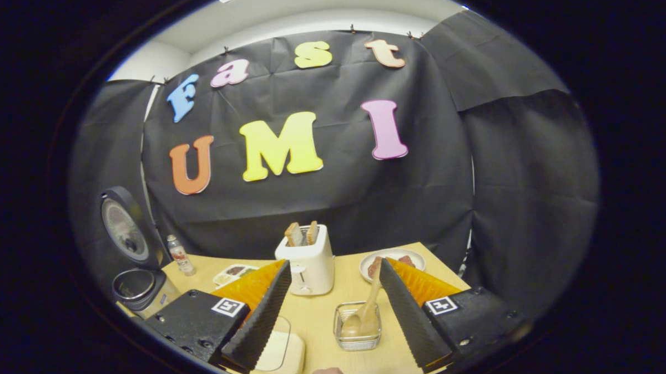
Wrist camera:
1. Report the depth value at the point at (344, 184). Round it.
From where the picture was taken, the point at (344, 184) is about 0.73 m away.
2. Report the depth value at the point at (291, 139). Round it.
From where the picture was taken, the point at (291, 139) is about 0.74 m away.
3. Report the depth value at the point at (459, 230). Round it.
From where the picture was taken, the point at (459, 230) is about 0.76 m away.
